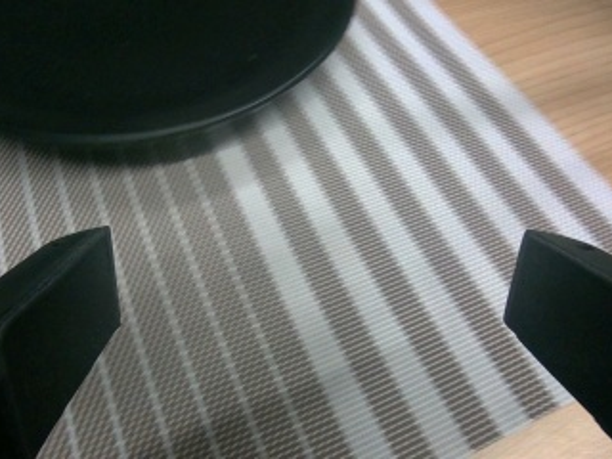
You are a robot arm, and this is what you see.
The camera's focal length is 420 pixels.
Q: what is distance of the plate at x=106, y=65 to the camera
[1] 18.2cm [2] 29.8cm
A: 1
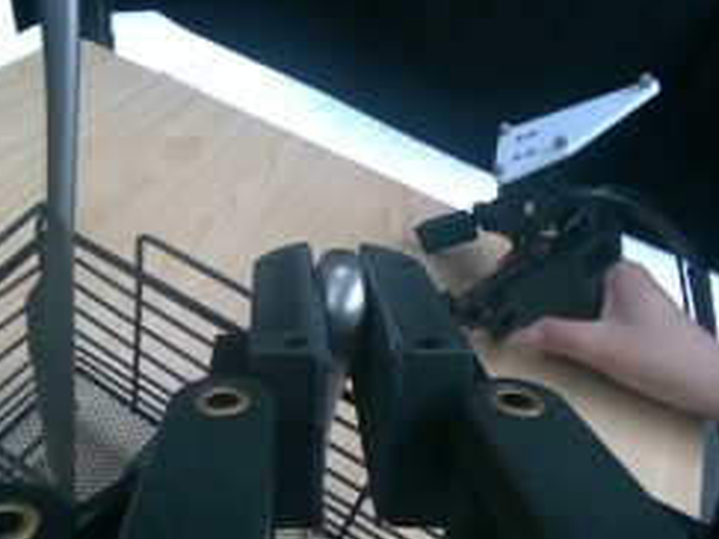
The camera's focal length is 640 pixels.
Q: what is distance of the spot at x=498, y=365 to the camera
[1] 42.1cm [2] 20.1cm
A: 1
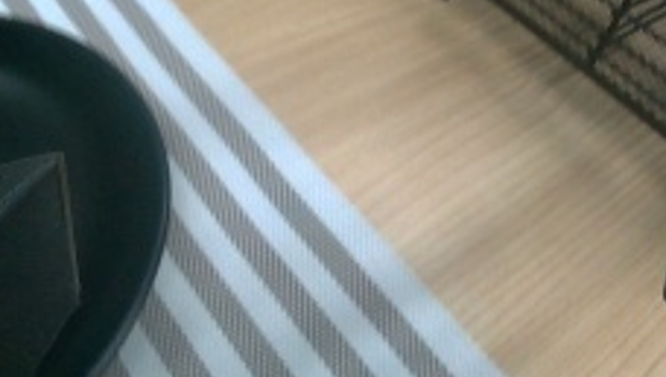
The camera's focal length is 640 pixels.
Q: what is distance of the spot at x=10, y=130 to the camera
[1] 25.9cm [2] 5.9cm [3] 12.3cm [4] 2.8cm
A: 1
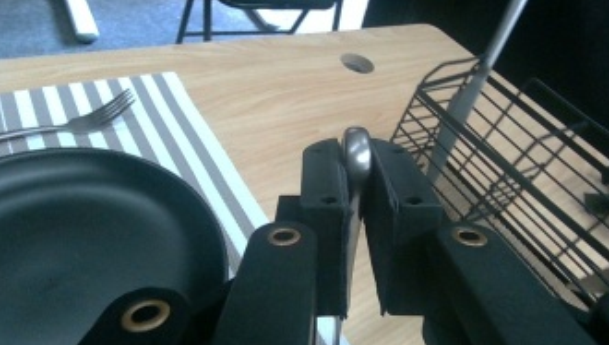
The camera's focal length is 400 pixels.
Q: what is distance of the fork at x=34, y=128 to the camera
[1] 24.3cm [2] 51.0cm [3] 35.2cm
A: 3
